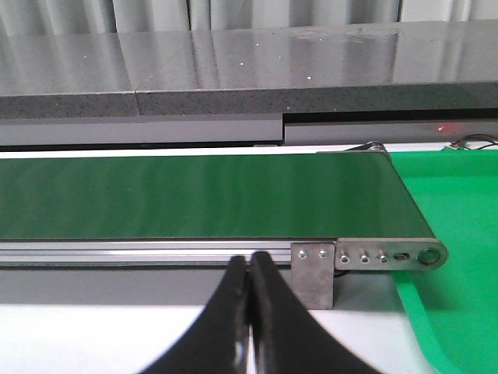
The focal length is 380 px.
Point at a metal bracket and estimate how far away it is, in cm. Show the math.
Position in the image: (312, 259)
Edge pixels: (292, 275), (333, 275)
Size in pixels = 333 - 292 = 41 px
Physical size ≈ 3.2 cm
Depth = focal length · physical size / size in pixels = 380 · 3.2 / 41 = 29.7 cm
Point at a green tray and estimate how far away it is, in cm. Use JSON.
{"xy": [450, 301], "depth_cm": 31.9}
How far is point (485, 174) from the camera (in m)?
0.487
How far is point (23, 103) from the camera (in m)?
0.592
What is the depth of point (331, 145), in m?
0.612
